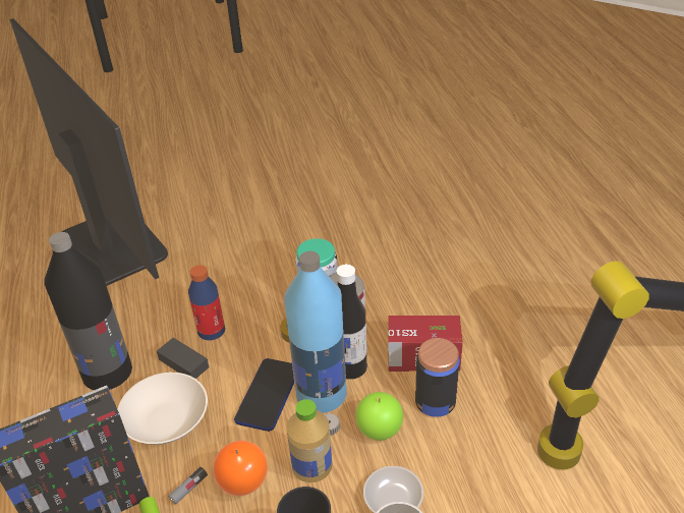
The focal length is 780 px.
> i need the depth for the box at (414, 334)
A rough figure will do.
about 135cm
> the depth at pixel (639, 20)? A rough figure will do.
about 242cm
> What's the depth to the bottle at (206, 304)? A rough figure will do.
about 140cm
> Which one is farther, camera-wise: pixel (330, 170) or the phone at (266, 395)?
pixel (330, 170)
